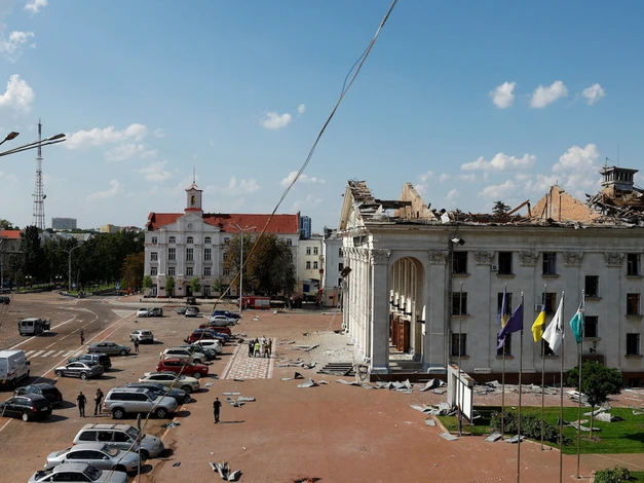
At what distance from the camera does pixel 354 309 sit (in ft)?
182

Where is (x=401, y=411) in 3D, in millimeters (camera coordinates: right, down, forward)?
(4258, 9126, 33131)

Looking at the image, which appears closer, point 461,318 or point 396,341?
point 461,318

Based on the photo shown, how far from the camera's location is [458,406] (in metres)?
29.7

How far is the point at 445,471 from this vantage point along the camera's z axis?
79.7 ft

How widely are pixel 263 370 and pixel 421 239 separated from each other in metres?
15.1

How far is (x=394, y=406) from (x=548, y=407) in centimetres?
861

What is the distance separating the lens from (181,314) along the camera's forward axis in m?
81.1

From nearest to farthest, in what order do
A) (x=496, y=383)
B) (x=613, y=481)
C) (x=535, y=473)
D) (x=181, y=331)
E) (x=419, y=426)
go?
(x=613, y=481)
(x=535, y=473)
(x=419, y=426)
(x=496, y=383)
(x=181, y=331)

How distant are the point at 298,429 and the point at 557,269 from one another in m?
20.9

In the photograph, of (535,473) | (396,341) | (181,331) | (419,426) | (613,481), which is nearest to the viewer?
(613,481)

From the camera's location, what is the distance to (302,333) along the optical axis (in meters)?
64.3

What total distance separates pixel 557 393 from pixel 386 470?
18157mm

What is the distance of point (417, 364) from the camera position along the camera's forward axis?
137ft

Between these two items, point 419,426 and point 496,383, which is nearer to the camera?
point 419,426

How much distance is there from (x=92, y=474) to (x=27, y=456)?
615 cm

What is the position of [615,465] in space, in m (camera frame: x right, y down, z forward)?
(11.99, 9.13, 24.62)

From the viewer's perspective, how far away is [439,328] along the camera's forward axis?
130 ft

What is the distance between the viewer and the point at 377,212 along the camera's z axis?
4056cm

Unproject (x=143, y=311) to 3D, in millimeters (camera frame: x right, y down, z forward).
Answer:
(-22152, 8769, 79049)

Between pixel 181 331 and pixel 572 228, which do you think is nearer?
pixel 572 228

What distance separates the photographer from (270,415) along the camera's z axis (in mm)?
32533

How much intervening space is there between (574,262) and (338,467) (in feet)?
76.7
